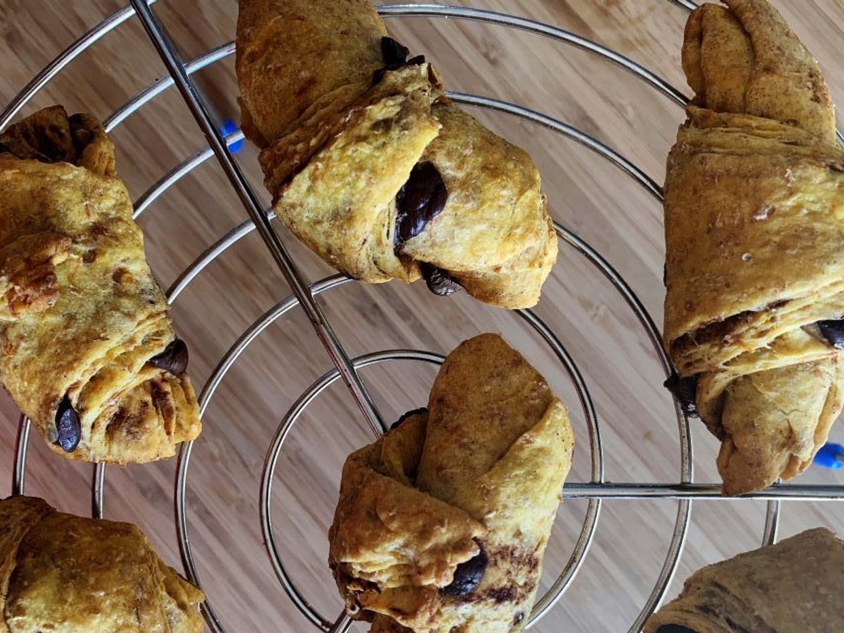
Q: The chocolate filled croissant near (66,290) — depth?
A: 26.0 cm.
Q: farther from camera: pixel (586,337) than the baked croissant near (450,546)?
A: Yes.
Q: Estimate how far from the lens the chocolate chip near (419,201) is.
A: 25.4 cm.
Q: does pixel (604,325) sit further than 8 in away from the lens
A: Yes.
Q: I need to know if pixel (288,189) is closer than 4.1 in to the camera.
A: No.
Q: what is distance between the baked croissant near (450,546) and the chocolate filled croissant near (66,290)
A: 9.2 cm.
